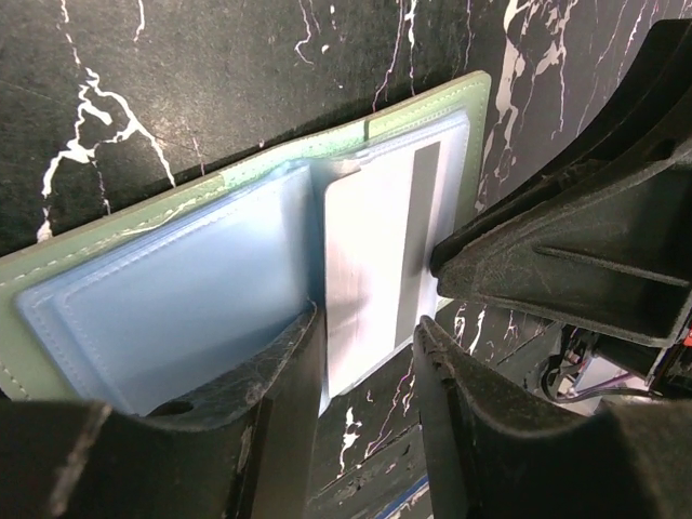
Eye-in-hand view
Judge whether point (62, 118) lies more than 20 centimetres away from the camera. Nope
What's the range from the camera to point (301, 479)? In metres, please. ~0.106 metres
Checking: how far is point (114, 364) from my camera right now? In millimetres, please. ~114 millimetres
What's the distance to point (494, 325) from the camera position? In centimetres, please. ~27.8 centimetres
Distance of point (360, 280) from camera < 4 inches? Nope
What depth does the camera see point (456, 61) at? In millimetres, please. ~157 millimetres
